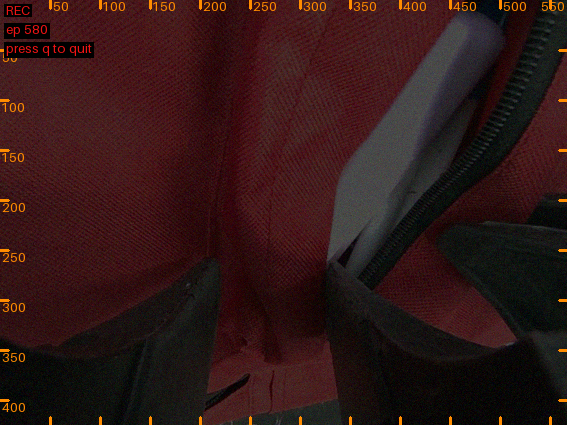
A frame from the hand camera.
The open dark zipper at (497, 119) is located 8.9cm from the end effector's fingertips.
